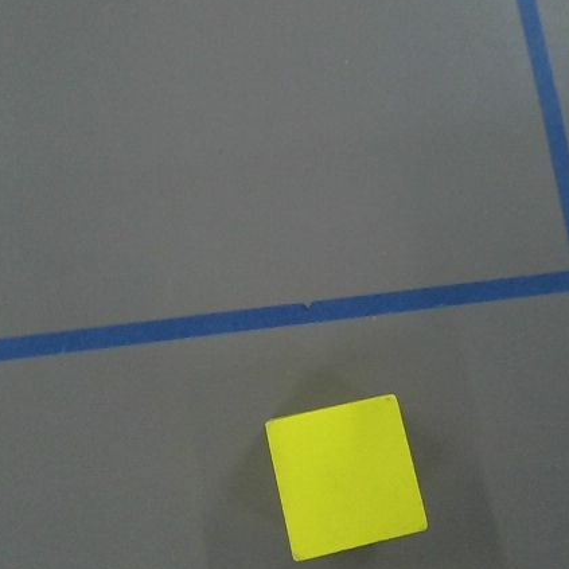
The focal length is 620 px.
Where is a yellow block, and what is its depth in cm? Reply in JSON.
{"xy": [342, 459], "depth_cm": 20.0}
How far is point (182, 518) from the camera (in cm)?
23.6
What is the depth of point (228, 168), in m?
0.251
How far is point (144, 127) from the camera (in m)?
0.252
